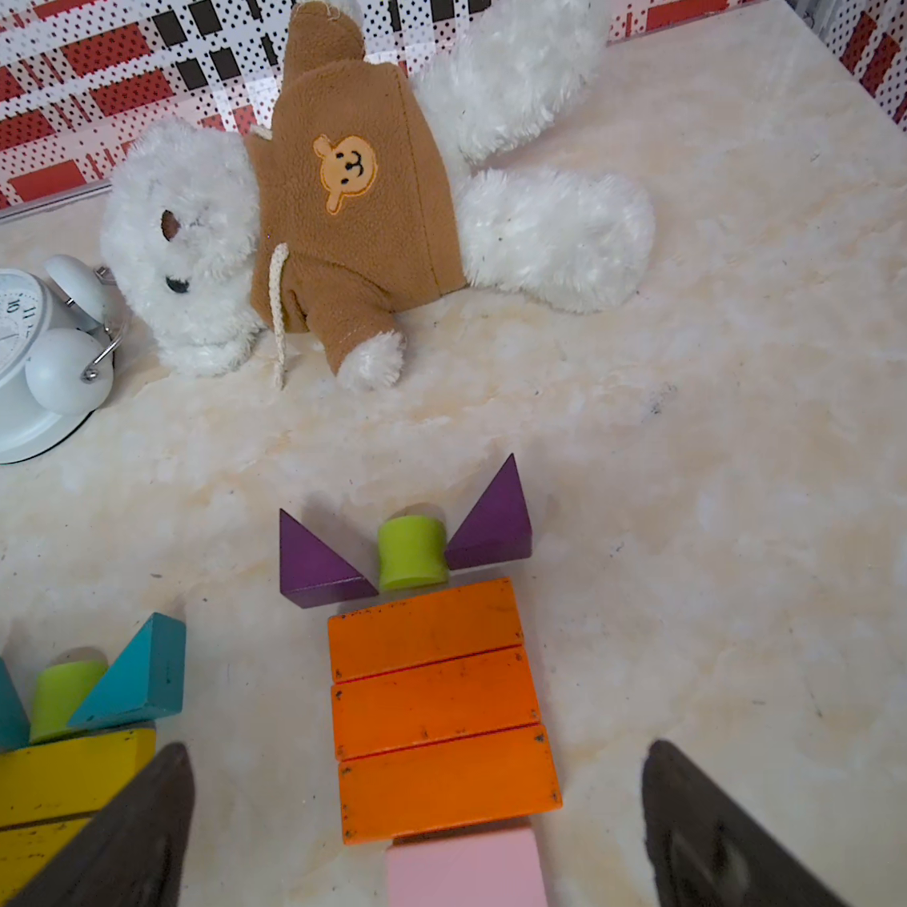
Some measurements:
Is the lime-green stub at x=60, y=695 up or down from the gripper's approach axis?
Down
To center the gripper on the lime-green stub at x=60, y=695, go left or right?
Left
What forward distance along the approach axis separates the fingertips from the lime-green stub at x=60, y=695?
0.128 m
